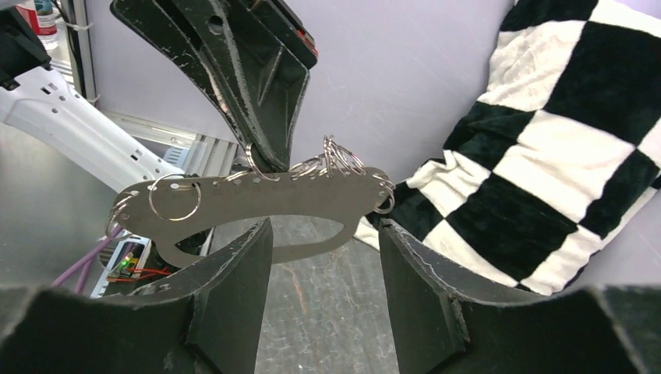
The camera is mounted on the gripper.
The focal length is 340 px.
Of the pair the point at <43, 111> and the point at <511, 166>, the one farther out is the point at <511, 166>.
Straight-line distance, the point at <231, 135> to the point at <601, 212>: 71.2 centimetres.
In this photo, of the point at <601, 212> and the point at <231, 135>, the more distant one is the point at <231, 135>.
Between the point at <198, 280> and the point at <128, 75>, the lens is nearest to the point at <198, 280>.
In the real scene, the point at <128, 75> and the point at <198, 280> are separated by 70.8 centimetres, point to point.
